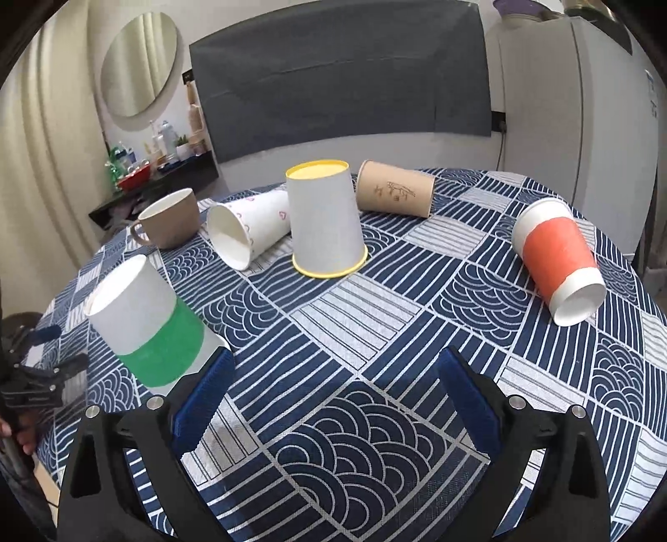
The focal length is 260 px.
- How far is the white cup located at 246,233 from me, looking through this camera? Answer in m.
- 0.226 metres
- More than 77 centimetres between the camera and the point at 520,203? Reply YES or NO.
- NO
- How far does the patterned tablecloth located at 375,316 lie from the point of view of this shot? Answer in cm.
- 19.0 centimetres
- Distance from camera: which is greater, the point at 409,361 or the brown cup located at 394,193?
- the brown cup located at 394,193
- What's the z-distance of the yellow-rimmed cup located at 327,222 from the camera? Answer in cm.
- 20.8 centimetres
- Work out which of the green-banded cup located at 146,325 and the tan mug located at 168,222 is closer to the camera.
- the green-banded cup
